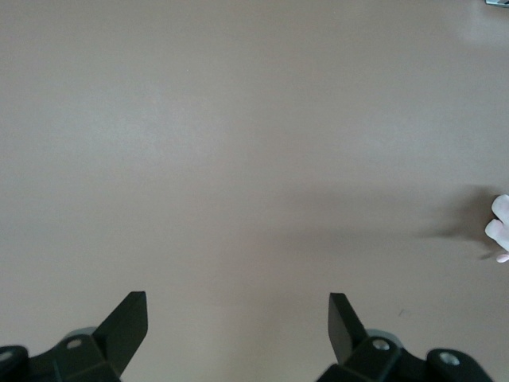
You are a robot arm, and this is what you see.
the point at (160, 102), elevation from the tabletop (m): 0.000
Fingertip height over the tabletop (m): 0.468
